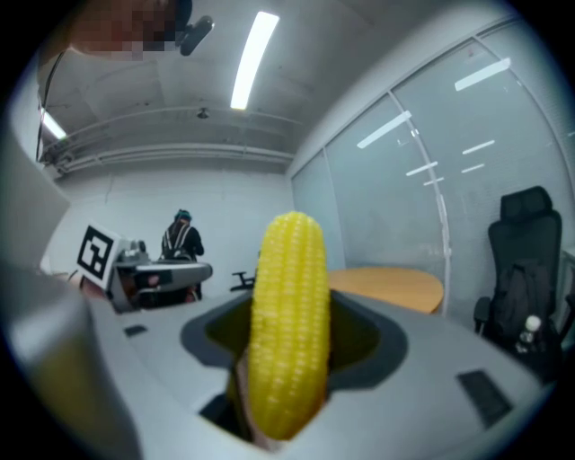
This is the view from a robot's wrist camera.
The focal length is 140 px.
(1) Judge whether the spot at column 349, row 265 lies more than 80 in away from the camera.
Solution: no
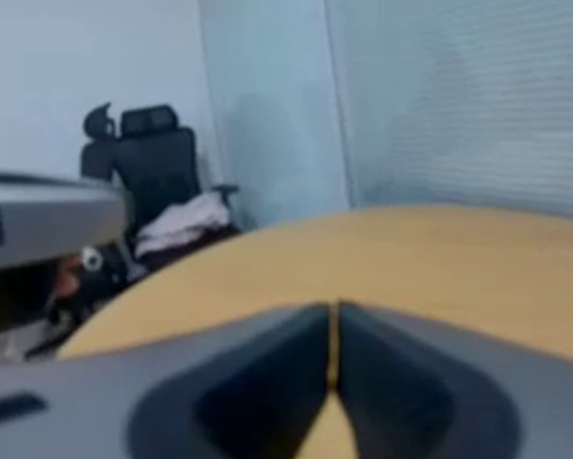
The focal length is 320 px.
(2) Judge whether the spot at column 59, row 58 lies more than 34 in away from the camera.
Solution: yes
